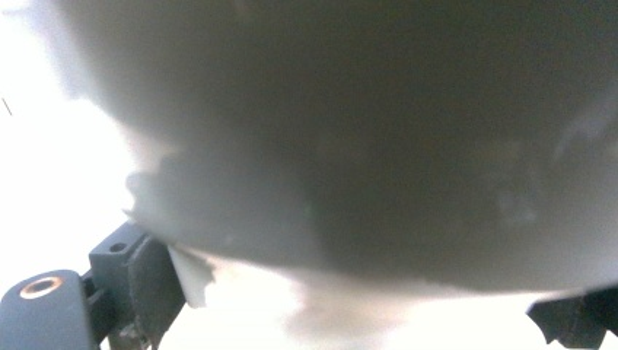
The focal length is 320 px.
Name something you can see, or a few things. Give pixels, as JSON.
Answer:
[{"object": "jar wall", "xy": [365, 131]}]

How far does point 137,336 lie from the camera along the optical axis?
0.07 metres

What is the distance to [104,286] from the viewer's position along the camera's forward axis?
0.07 m
